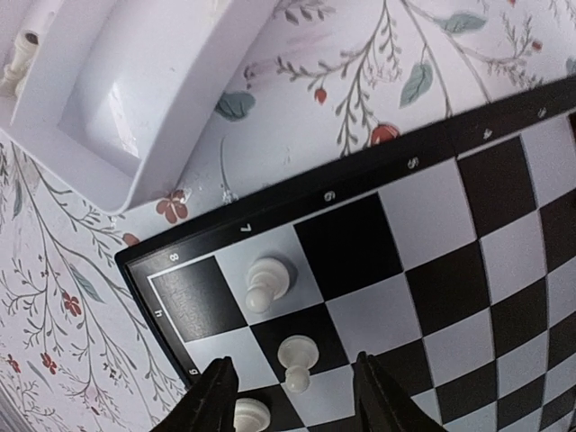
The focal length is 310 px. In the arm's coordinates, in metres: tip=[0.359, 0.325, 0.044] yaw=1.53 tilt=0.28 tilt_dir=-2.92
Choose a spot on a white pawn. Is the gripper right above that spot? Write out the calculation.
White pawn: at (299, 355)
Going straight down, the gripper lands at: (295, 347)
Error right in the image ≈ 0.001 m
Error up in the image ≈ -0.003 m
Image right, in the arm's axes = (cos(yaw), sin(yaw)) = (cos(1.53), sin(1.53)) = (0.041, 0.999)
Image up, in the arm's axes = (-sin(yaw), cos(yaw)) = (-0.999, 0.041)
Move = error right * image right + error up * image up = 0.001 * (0.041, 0.999) + (-0.003) * (-0.999, 0.041) = (0.003, 0.001) m
Target = tip + move = (0.359, 0.325) + (0.003, 0.001) = (0.362, 0.326) m
Distance to move = sqrt(0.003^2 + 0.001^2) = 0.003 m
Lined up (within 0.02 m)? 0.003 < 0.02, so yes
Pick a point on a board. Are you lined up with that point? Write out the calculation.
Board: at (427, 245)
Going straight down, the gripper lands at: (295, 347)
Error right in the image ≈ 0.048 m
Error up in the image ≈ 0.038 m
Image right, in the arm's axes = (cos(yaw), sin(yaw)) = (cos(1.53), sin(1.53)) = (0.041, 0.999)
Image up, in the arm's axes = (-sin(yaw), cos(yaw)) = (-0.999, 0.041)
Move = error right * image right + error up * image up = 0.048 * (0.041, 0.999) + 0.038 * (-0.999, 0.041) = (-0.036, 0.050) m
Target = tip + move = (0.359, 0.325) + (-0.036, 0.050) = (0.323, 0.375) m
Distance to move = sqrt((-0.036)^2 + 0.050^2) = 0.062 m
Lined up (within 0.02 m)? 0.062 >= 0.02, so no
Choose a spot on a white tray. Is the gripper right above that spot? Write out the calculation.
White tray: at (129, 76)
Going straight down, the gripper lands at: (295, 347)
Error right in the image ≈ -0.074 m
Error up in the image ≈ 0.111 m
Image right, in the arm's axes = (cos(yaw), sin(yaw)) = (cos(1.53), sin(1.53)) = (0.041, 0.999)
Image up, in the arm's axes = (-sin(yaw), cos(yaw)) = (-0.999, 0.041)
Move = error right * image right + error up * image up = -0.074 * (0.041, 0.999) + 0.111 * (-0.999, 0.041) = (-0.114, -0.069) m
Target = tip + move = (0.359, 0.325) + (-0.114, -0.069) = (0.245, 0.256) m
Distance to move = sqrt((-0.114)^2 + (-0.069)^2) = 0.133 m
Lined up (within 0.02 m)? 0.133 >= 0.02, so no
